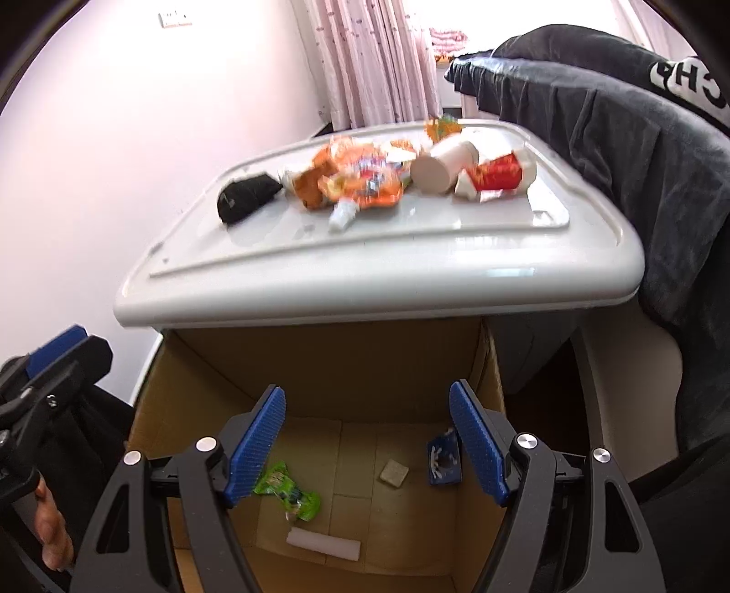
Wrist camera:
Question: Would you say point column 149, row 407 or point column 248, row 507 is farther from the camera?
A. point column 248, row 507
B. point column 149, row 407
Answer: A

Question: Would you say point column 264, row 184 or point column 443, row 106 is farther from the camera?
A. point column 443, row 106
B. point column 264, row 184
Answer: A

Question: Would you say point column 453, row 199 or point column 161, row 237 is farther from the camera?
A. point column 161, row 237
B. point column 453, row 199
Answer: A

